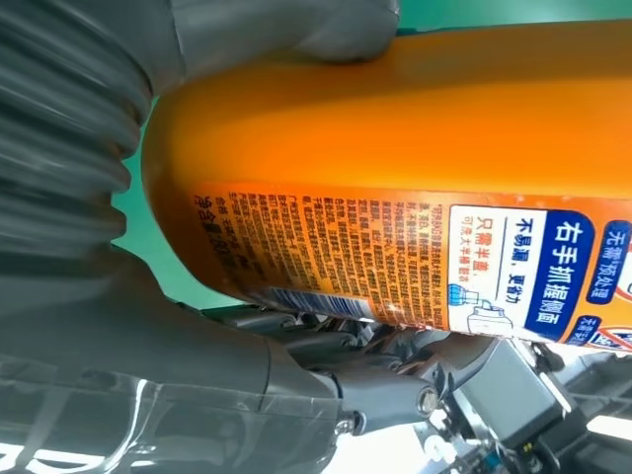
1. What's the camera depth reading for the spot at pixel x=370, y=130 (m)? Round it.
Roughly 0.08m.
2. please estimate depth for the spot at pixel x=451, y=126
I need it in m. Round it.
Roughly 0.07m.
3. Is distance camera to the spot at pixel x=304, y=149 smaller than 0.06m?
No.
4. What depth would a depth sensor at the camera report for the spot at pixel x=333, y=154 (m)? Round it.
Roughly 0.08m.
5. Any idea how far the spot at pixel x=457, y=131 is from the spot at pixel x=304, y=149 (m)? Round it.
Roughly 0.03m.
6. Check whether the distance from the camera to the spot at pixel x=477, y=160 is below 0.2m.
Yes.
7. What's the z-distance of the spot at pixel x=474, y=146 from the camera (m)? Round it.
Roughly 0.07m.
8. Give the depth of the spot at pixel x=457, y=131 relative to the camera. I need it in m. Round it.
Roughly 0.07m.
